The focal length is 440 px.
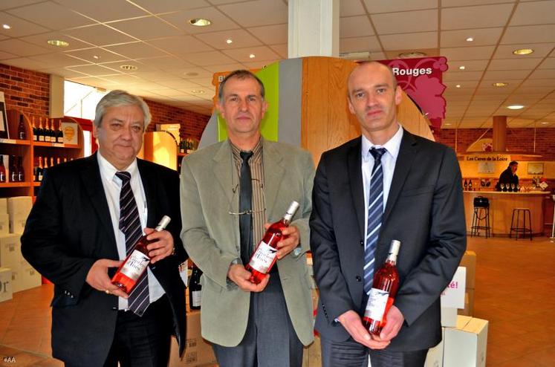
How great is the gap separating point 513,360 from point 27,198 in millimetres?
5703

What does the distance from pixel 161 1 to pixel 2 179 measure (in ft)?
10.0

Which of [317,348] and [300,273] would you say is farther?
[317,348]

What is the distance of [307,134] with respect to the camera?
2.94 meters

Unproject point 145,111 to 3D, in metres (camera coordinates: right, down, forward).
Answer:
(-0.54, -0.29, 1.78)

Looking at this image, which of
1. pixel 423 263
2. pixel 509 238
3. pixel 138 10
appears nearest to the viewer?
pixel 423 263

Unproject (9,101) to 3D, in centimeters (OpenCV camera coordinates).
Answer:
(-440, -135, 716)

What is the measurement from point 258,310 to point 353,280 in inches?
14.0

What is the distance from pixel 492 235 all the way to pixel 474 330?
9.03 metres

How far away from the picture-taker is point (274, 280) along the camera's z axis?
1.58 metres

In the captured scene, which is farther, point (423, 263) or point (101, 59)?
point (101, 59)

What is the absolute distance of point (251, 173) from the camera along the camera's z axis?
5.42ft

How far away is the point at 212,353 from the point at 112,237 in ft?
4.51

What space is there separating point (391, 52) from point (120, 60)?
410 centimetres

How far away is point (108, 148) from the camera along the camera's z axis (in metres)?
1.68

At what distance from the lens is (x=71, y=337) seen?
5.08ft

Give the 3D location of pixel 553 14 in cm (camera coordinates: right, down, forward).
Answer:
(292, -178, 461)

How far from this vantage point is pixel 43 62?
6.97 metres

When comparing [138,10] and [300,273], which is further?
[138,10]

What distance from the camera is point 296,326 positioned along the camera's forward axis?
155cm

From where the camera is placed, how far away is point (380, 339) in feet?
4.41

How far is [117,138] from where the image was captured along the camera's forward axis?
1653 mm

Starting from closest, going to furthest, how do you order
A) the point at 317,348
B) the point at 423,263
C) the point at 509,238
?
1. the point at 423,263
2. the point at 317,348
3. the point at 509,238
